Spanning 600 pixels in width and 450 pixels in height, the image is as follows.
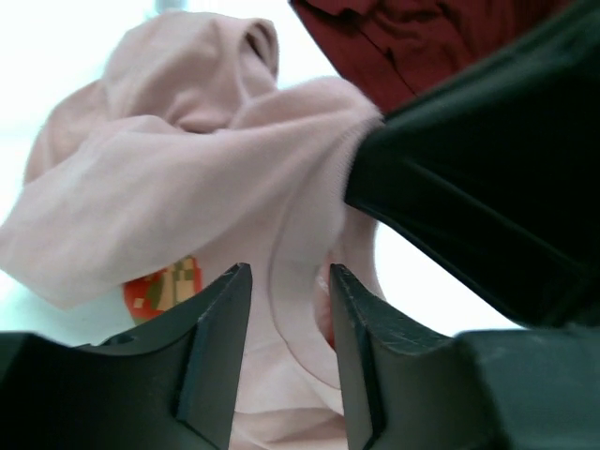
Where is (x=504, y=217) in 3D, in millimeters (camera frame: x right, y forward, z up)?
(51, 93, 3)

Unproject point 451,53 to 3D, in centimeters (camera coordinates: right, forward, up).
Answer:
(17.0, 41.5, 20.2)

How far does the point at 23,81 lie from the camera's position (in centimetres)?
34.1

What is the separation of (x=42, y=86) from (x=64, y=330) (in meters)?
0.228

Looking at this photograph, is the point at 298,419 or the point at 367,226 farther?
the point at 298,419

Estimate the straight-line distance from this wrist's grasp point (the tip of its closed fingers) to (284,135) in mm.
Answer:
56

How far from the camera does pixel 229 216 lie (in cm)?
14.6

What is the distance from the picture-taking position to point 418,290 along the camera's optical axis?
347mm

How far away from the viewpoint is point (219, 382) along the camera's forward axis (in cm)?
9.4

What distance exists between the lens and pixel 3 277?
29.6 cm

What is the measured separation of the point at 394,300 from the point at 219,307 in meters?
0.270

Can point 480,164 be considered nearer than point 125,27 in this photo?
Yes

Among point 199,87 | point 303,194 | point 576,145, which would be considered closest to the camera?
point 576,145

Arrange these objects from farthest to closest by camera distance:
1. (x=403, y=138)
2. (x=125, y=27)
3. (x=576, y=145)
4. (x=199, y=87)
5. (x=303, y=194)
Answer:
(x=125, y=27), (x=199, y=87), (x=303, y=194), (x=403, y=138), (x=576, y=145)

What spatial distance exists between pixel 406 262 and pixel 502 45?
0.289 m

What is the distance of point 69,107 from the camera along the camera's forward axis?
1.065 ft

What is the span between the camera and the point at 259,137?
0.122 m

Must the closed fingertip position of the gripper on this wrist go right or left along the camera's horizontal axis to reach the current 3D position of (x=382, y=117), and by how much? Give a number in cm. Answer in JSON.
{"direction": "right", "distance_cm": 3.0}

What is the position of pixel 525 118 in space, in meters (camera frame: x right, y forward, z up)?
(0.046, 0.076, 0.023)

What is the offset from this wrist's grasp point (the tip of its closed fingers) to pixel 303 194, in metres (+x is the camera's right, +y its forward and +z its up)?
(0.006, -0.022, 0.029)

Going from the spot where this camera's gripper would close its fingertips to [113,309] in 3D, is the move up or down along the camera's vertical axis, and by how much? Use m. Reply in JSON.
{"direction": "down", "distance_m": 0.050}

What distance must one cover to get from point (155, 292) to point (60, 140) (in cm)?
17.2

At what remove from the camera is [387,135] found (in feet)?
0.325

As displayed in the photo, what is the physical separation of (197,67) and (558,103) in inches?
9.58

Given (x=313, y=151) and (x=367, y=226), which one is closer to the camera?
(x=313, y=151)

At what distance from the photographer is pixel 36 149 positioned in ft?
1.051

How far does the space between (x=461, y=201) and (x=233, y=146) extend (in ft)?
0.249
